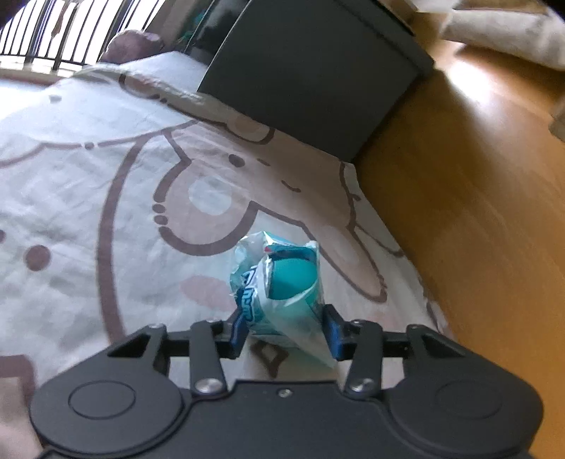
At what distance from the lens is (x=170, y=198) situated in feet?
0.708

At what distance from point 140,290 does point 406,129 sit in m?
0.504

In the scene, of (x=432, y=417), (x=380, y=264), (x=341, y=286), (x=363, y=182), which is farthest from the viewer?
(x=363, y=182)

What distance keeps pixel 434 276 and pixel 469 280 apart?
0.187 ft

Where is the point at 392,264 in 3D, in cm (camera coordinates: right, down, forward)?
(14.6, 2.6, 35.2)

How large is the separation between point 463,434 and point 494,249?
0.326 meters

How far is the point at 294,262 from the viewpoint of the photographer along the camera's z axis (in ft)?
0.413

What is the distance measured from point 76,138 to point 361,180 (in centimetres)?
49.5

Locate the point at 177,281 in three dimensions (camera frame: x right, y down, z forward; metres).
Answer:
(-0.076, 0.024, 0.165)

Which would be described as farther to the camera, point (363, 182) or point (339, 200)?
point (363, 182)

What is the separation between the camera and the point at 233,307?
0.178 meters

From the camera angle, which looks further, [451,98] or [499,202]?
[451,98]

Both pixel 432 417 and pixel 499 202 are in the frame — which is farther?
pixel 499 202

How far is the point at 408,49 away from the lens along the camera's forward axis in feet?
1.193

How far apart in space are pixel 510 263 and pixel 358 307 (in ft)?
0.678

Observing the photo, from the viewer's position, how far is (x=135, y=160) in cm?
22.1

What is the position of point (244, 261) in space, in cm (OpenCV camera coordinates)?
(-2.5, 0.8, 14.2)

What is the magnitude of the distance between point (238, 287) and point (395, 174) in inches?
16.22

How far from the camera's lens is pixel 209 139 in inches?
13.35

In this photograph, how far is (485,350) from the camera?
23.7 cm

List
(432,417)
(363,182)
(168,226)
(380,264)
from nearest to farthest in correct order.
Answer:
(432,417) → (168,226) → (380,264) → (363,182)

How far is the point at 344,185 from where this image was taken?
0.499 metres

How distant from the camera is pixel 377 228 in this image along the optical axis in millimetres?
411
